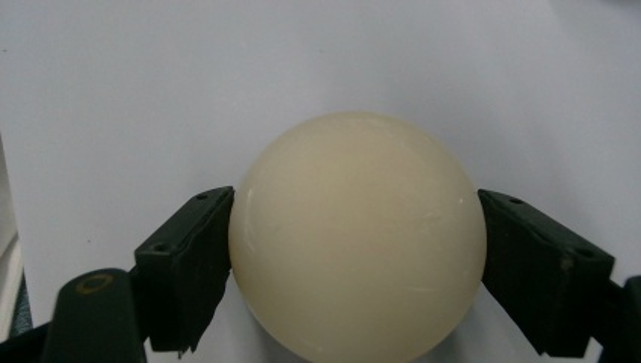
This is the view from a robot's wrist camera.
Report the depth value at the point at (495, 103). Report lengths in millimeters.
124 millimeters.

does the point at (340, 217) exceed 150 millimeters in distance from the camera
No.

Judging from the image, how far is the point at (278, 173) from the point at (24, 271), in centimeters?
10.4 centimeters.

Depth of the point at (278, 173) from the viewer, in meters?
0.075 meters.

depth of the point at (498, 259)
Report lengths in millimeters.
76 millimeters.

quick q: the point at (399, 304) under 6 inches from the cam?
Yes.

